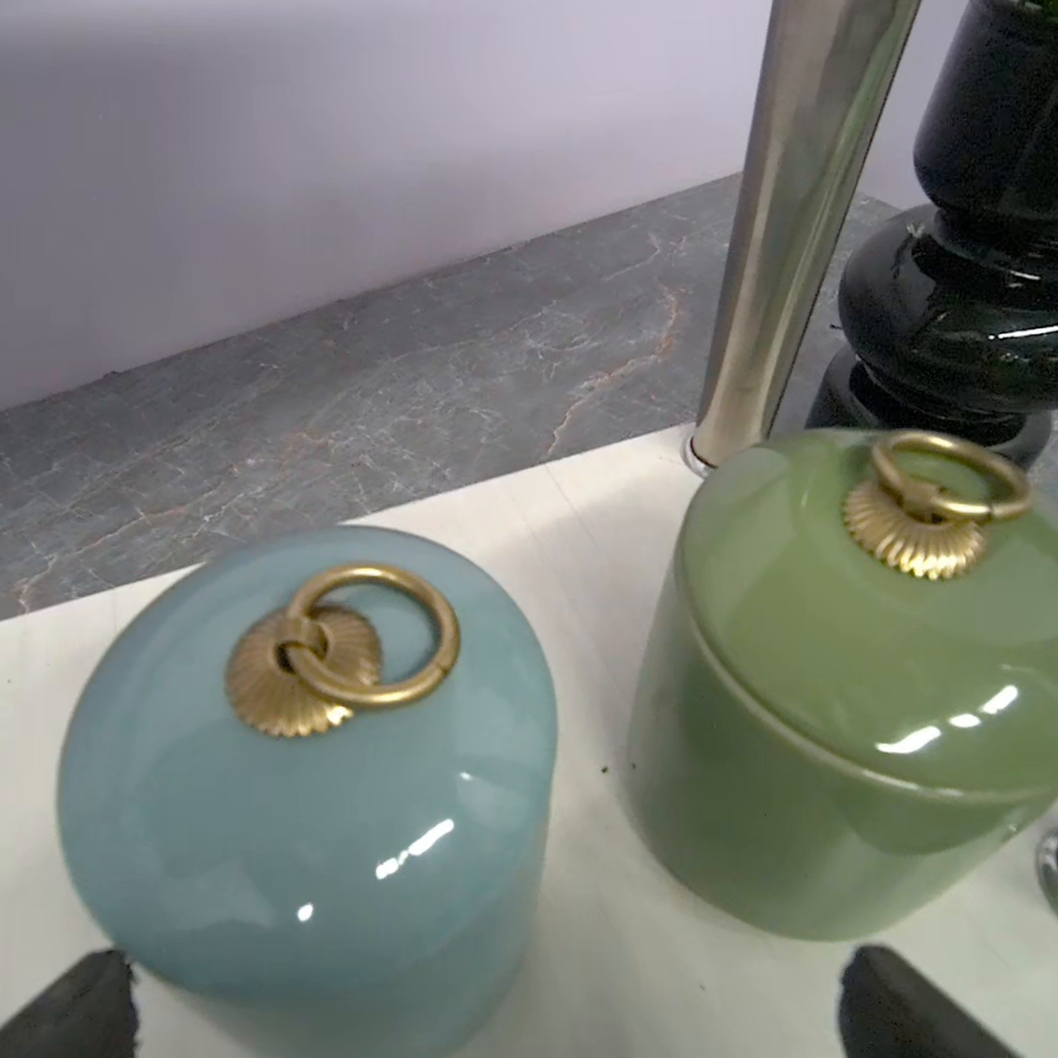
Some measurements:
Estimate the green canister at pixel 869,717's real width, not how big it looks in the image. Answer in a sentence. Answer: In reality, the green canister at pixel 869,717 is 98 millimeters wide.
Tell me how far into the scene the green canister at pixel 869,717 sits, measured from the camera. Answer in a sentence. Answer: The camera depth at the green canister at pixel 869,717 is 108 millimeters.
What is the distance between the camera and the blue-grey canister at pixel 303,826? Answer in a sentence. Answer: Along the camera's viewing axis, the blue-grey canister at pixel 303,826 is 92 millimeters out.
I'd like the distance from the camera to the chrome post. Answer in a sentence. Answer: Along the camera's viewing axis, the chrome post is 195 millimeters out.
